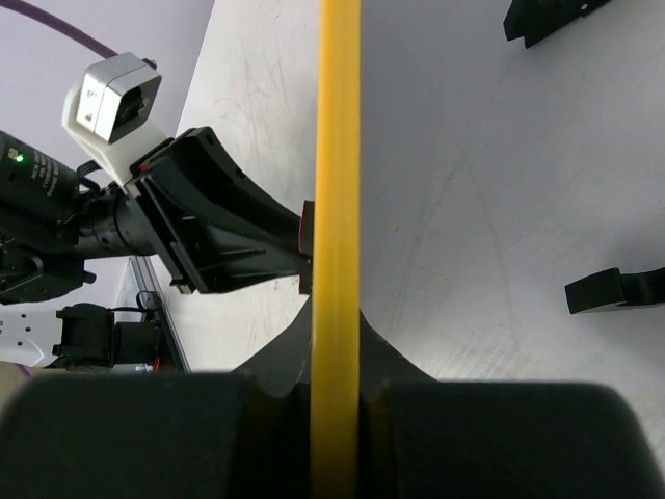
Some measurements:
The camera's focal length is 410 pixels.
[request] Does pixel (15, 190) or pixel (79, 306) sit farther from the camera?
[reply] pixel (79, 306)
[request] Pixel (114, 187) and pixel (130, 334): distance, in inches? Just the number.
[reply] 14
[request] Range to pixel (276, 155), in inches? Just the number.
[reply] 17
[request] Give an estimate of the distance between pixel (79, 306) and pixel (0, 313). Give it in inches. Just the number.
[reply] 3
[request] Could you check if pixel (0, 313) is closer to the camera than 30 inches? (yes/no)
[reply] yes
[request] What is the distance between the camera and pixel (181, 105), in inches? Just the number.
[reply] 30
